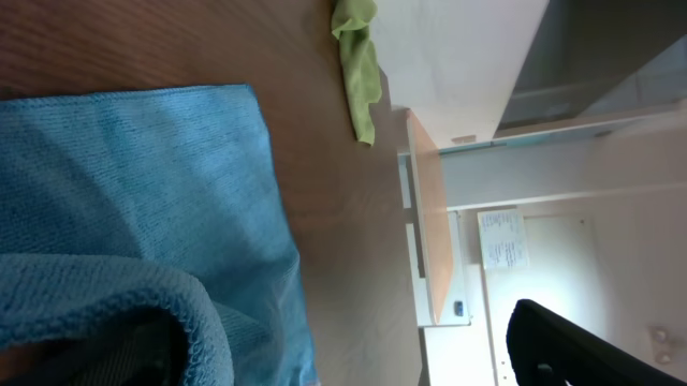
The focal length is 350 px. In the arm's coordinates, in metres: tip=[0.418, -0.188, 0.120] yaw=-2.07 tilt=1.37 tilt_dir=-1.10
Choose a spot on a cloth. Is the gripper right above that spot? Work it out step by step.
Cloth: pixel (144, 225)
Where the gripper would land: (29, 329)
Error right in the image: about 0.032 m
Error up in the image: about 0.055 m
Image right, in the arm's axes = (cos(yaw), sin(yaw)) = (cos(-2.07), sin(-2.07)) = (-0.479, -0.878)
Image up, in the arm's axes = (-sin(yaw), cos(yaw)) = (0.878, -0.479)
Move = error right * image right + error up * image up = 0.032 * (-0.479, -0.878) + 0.055 * (0.878, -0.479) = (0.033, -0.054) m
Target = tip + move = (0.418, -0.188) + (0.033, -0.054) = (0.451, -0.242) m
Length of the move = sqrt(0.033^2 + (-0.054)^2) = 0.063 m
Lined up (within 0.02 m)? 0.063 >= 0.02, so no
